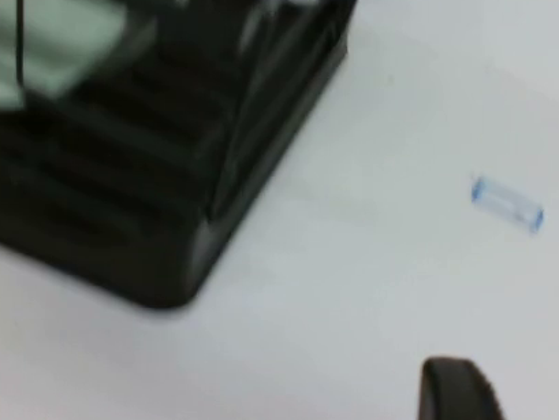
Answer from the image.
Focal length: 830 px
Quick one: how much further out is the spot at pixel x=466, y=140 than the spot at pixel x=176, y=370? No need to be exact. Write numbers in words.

Eighteen centimetres.

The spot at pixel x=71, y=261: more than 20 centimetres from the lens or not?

Yes.

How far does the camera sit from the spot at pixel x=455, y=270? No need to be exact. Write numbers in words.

Thirty-nine centimetres.

